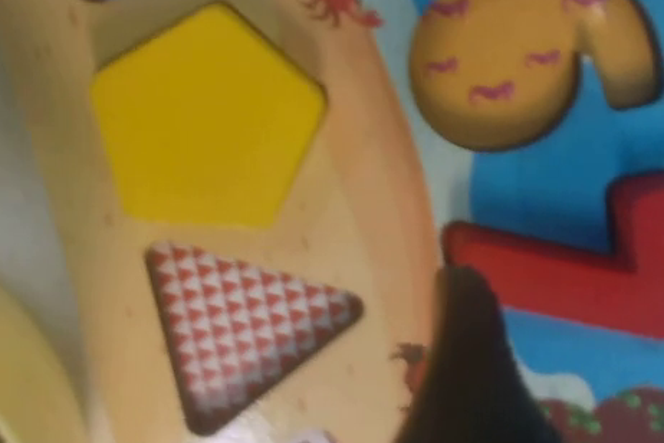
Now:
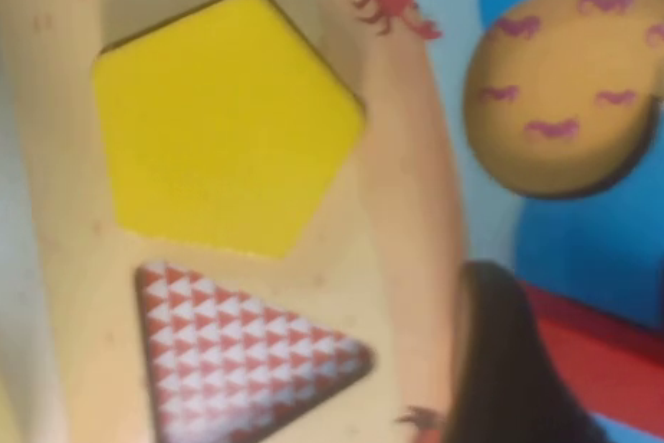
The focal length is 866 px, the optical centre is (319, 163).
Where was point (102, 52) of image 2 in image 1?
[96, 71]
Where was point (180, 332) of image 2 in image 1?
[191, 303]
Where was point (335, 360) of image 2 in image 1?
[329, 312]
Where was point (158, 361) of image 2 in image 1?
[175, 329]
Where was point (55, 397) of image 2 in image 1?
[93, 370]
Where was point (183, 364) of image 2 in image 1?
[197, 330]
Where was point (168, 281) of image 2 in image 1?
[175, 258]
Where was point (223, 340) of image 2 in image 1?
[229, 305]
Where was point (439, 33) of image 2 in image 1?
[381, 21]
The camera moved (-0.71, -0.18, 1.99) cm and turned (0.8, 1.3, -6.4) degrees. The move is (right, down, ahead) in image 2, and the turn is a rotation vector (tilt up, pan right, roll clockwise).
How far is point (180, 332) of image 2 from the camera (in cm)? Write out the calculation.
Same point in image 1: (191, 303)
Lens distortion: small
Corrected for the turn = (191, 303) rotated by (-0.8, -1.3, 6.4) degrees = (155, 300)
Parallax in y = 300 − 332 = -32 px
Pixels from centre = 300 − 163 = 137 px
Depth = (focal length × move down − pixels from centre × move ahead) / parallax = (866 × (-0.18) − 137 × 1.99) / (-32) = (-155.88 − 272.63) / (-32) = -428.51 / (-32) = 13.4 cm
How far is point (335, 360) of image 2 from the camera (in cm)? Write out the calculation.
Same point in image 1: (329, 312)
Lens distortion: small
Corrected for the turn = (329, 312) rotated by (-0.8, -1.3, 6.4) degrees = (292, 324)
Parallax in x = 292 − 335 = -43 px
Pixels from centre = 292 − 319 = -27 px
Depth = (focal length × move right − pixels from centre × move ahead) / parallax = (866 × (-0.71) − (-27) × 1.99) / (-43) = (-614.86 − (-53.73)) / (-43) = -561.13 / (-43) = 13.0 cm
